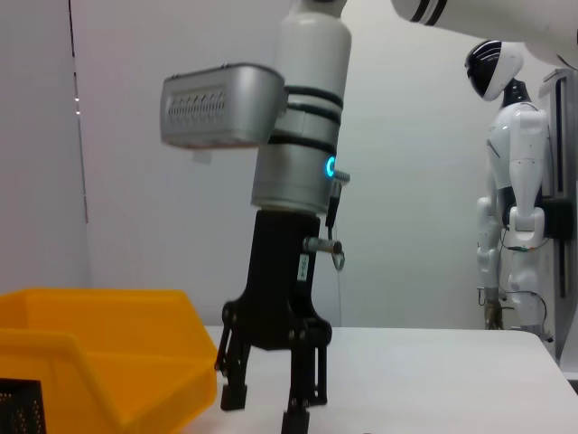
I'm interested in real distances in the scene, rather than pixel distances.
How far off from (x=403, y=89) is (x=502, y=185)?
65.3cm

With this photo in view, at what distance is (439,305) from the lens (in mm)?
2377

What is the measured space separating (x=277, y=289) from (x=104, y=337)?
0.229 m

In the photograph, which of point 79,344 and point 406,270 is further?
point 406,270

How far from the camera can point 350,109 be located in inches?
93.62

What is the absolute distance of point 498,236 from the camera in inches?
83.57

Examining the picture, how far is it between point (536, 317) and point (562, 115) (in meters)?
0.683

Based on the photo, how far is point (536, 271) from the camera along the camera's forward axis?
173.3 cm

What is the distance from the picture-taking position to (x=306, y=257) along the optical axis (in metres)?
0.366

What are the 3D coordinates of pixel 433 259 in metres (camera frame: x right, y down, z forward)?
(0.647, 0.176, 2.365)

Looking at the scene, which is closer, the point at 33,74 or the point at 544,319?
the point at 33,74

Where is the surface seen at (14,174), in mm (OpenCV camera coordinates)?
(-338, -57, 702)

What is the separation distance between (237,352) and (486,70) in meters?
1.847

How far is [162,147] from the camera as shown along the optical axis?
85.2 centimetres

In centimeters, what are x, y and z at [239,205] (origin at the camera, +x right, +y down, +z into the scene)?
(-6.6, -2.0, 83.9)

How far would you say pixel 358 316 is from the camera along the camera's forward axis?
2426 mm

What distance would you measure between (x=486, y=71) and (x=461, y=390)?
5.486 ft

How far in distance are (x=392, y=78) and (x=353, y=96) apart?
177mm

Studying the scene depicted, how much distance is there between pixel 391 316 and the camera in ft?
7.903

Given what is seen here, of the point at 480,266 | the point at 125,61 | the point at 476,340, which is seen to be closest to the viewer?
the point at 476,340

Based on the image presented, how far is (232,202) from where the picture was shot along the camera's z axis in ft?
2.757

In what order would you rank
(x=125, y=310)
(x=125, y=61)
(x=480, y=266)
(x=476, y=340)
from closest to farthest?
(x=125, y=310), (x=476, y=340), (x=125, y=61), (x=480, y=266)

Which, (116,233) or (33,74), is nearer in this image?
(33,74)
